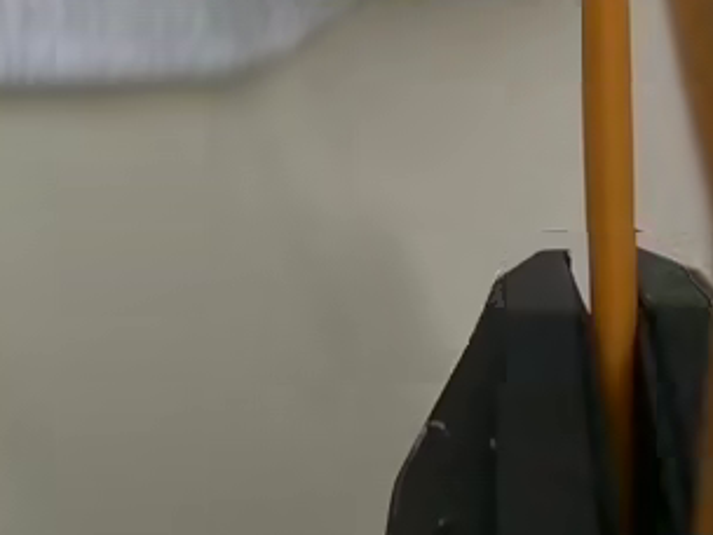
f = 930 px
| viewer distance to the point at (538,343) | 7.1 cm |
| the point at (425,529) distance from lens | 6.3 cm |
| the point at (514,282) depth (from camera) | 8.0 cm |
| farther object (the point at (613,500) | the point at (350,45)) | The point at (350,45) |
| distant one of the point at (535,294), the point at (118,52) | The point at (118,52) |
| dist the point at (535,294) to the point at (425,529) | 2.3 cm |
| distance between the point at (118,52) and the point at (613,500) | 11.4 cm |
